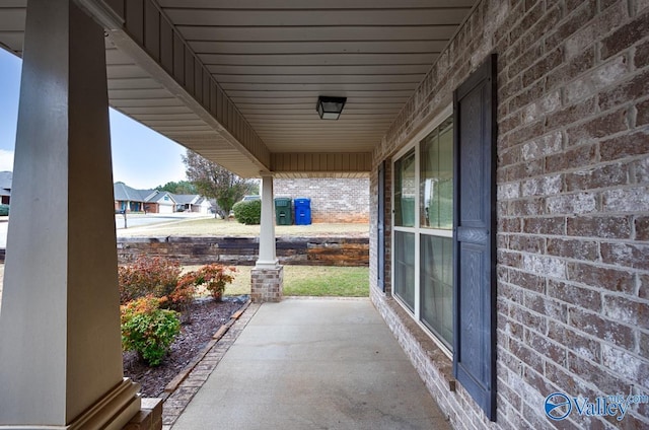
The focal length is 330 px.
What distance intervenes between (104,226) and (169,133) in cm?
276

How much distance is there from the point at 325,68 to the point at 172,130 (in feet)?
6.65

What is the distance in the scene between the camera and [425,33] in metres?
2.08

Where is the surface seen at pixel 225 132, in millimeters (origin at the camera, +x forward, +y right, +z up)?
(3258, -988, 826)

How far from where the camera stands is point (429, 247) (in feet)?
10.2

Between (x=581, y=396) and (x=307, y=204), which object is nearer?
(x=581, y=396)

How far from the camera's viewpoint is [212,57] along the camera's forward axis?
234 cm

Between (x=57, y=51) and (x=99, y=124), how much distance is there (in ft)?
0.88

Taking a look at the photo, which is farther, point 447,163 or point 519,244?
point 447,163

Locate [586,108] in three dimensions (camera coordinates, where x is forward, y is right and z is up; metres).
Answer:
(1.09, 0.88, 0.36)

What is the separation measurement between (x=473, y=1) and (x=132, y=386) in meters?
2.54

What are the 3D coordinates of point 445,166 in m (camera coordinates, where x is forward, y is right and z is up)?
(2.66, 0.99, 0.39)

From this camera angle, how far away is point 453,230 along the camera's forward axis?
2.13 meters

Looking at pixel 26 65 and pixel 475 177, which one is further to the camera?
pixel 475 177

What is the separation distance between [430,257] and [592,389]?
2.03 meters

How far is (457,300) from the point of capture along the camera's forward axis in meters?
2.06

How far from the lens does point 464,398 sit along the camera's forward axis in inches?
81.3

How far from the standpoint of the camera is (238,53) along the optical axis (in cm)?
228

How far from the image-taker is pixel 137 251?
9547 millimetres

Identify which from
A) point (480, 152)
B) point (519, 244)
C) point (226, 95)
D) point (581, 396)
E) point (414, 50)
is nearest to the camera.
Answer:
point (581, 396)

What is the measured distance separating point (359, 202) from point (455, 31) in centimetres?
1180

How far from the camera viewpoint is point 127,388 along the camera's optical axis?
54.0 inches

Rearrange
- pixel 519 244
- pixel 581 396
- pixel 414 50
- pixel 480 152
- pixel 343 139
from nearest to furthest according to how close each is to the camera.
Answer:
pixel 581 396
pixel 519 244
pixel 480 152
pixel 414 50
pixel 343 139
